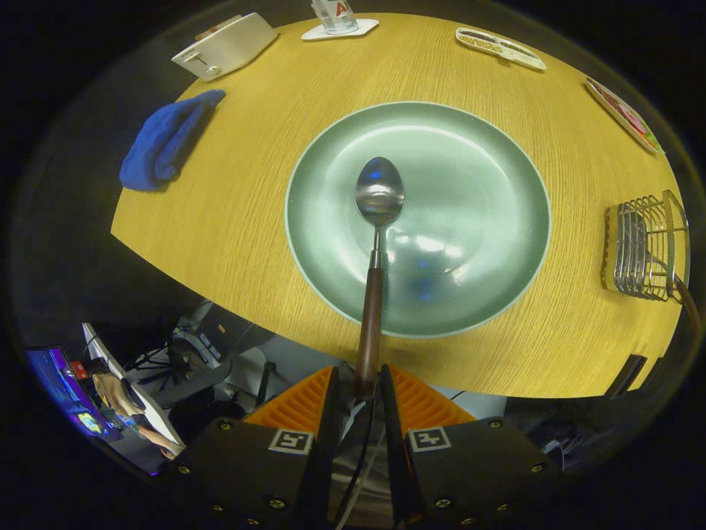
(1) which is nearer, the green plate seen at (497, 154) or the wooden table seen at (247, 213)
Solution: green plate
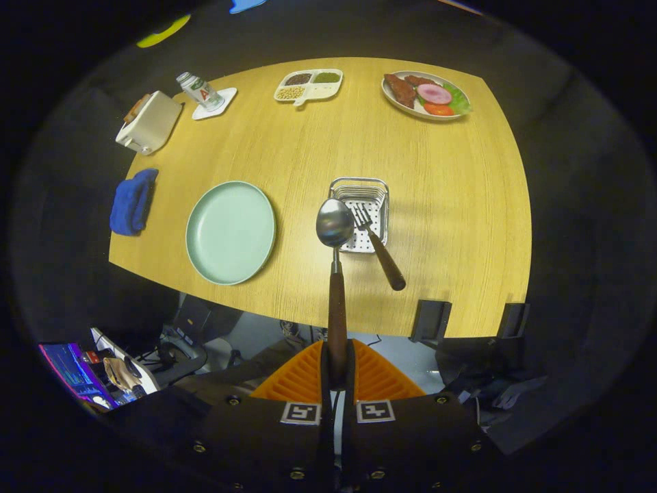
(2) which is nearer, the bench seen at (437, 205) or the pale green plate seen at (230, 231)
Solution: bench
